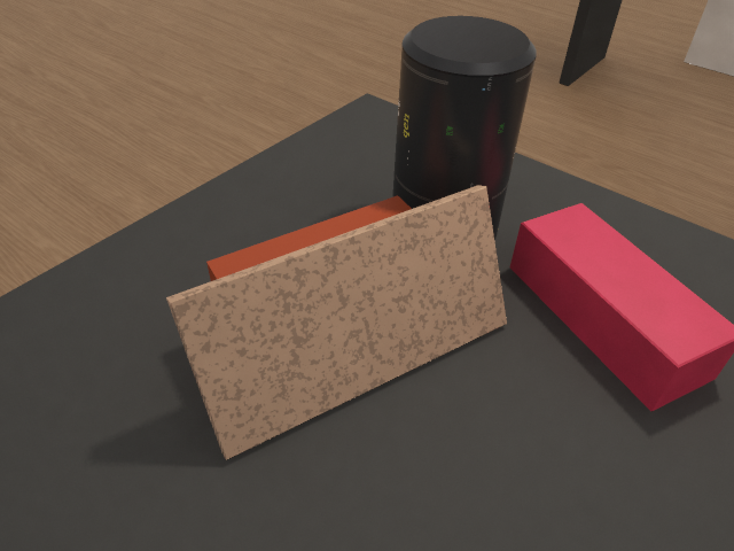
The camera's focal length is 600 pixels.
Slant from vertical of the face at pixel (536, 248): 0 deg
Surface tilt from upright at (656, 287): 90 deg
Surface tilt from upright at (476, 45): 90 deg
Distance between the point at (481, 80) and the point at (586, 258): 10.7 centimeters
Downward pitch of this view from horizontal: 43 deg
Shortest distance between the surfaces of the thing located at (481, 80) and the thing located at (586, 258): 1.7 centimeters
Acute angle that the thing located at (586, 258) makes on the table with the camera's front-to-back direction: 28 deg
